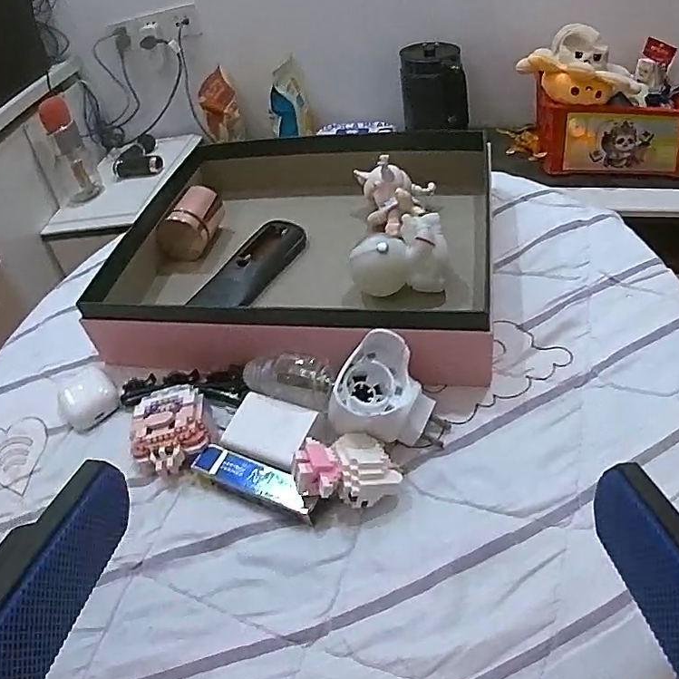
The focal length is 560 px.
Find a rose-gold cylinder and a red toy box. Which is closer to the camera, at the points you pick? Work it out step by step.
Rose-gold cylinder: pixel (189, 224), depth ≈ 44.3 cm
Red toy box: pixel (614, 138), depth ≈ 100.3 cm
Depths: 44.3 < 100.3
Closer: rose-gold cylinder
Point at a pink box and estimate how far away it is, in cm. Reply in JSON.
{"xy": [278, 342], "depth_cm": 34.0}
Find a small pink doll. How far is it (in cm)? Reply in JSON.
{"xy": [393, 188], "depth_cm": 45.4}
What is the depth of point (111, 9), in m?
1.145
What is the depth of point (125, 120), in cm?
134.2
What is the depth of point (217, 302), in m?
0.404
